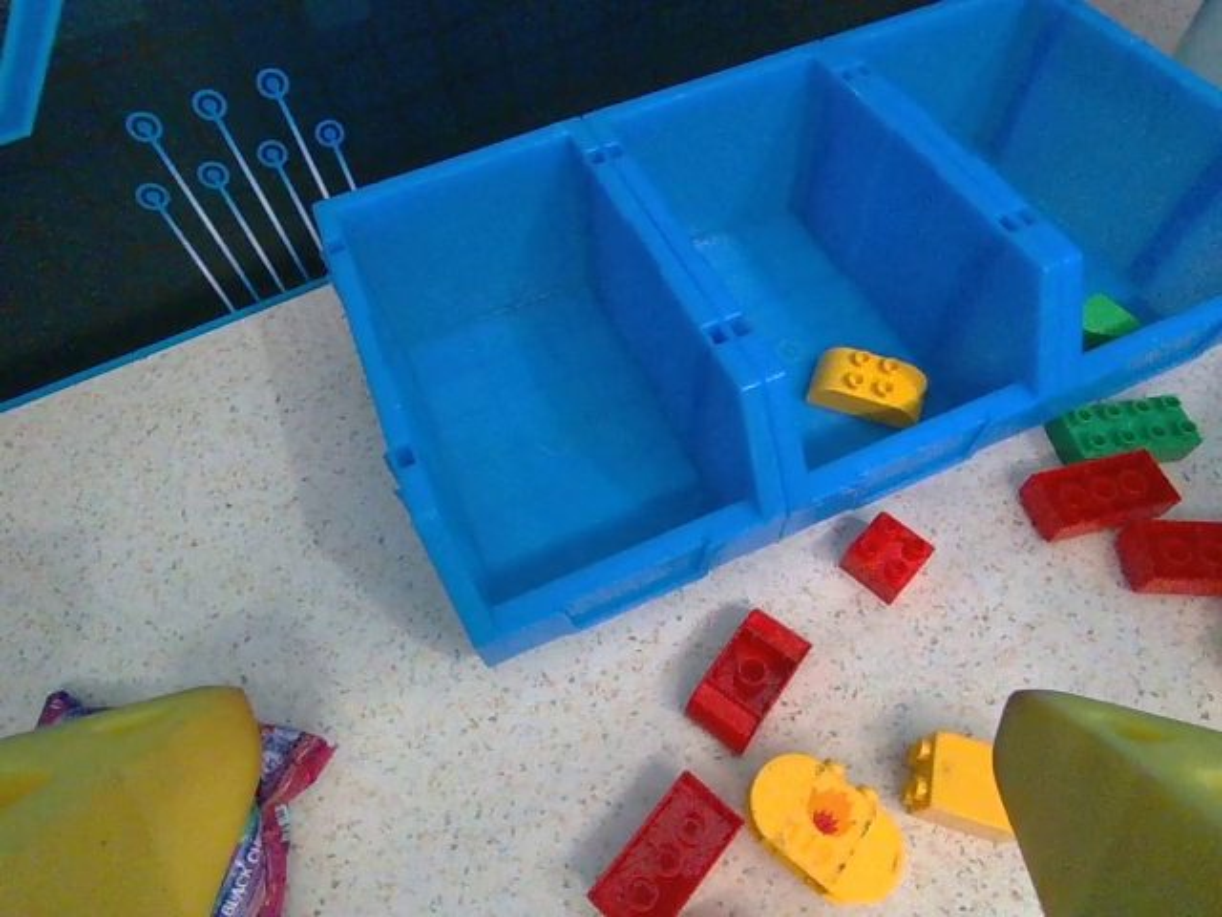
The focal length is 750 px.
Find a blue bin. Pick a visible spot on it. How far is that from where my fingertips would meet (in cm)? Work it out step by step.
Where the fingertips would meet: pixel (621, 730), depth ≈ 9.3 cm
Blue bin: pixel (575, 425), depth ≈ 43.5 cm
Ahead = object depth - fingertip depth = 43.5 - 9.3 = 34.2 cm
Right of the fingertips ≈ -2.2 cm
Down from the fingertips ≈ -5.3 cm
Distance = sqrt(ahead^2 + right^2 + down^2) = sqrt(34.2^2 + (-2.2)^2 + (-5.3)^2) = 34.7 cm
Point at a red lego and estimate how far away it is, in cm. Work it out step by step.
Location: (753, 669)
Edges: (711, 732), (782, 626)
Size in the image = sqrt((782 - 711)^2 + (732 - 626)^2) = 128 px
Actual size ≈ 5.9 cm
Depth = focal length * actual size / size in the image = 750 * 5.9 / 128 = 34.6 cm
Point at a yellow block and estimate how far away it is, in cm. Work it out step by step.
Location: (951, 788)
Edges: (953, 827), (973, 740)
Size in the image = sqrt((973 - 953)^2 + (827 - 740)^2) = 89 px
Actual size ≈ 3.6 cm
Depth = focal length * actual size / size in the image = 750 * 3.6 / 89 = 30.3 cm
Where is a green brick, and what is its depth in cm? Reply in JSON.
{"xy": [1110, 428], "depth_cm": 39.4}
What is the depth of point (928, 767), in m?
0.306
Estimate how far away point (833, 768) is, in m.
0.306
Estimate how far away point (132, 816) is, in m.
0.072
